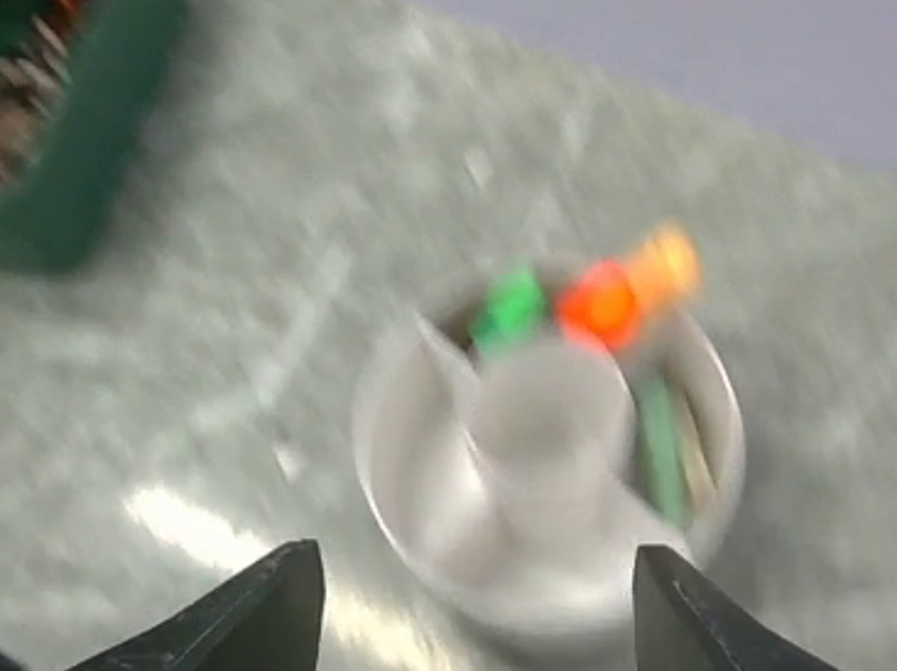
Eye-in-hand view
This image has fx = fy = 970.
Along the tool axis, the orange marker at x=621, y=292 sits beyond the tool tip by 20.0 cm.
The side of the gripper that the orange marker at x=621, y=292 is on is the right.
